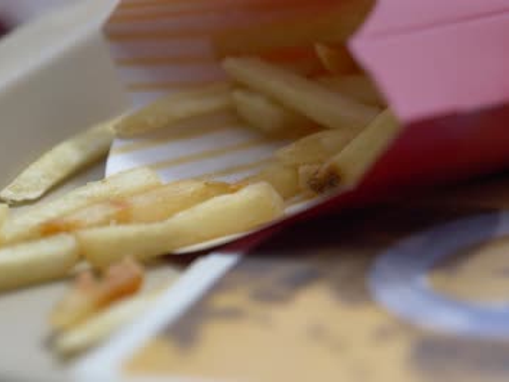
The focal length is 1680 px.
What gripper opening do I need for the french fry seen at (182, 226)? 0.009 m or so.
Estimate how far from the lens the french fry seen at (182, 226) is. The depth is 0.444 m.
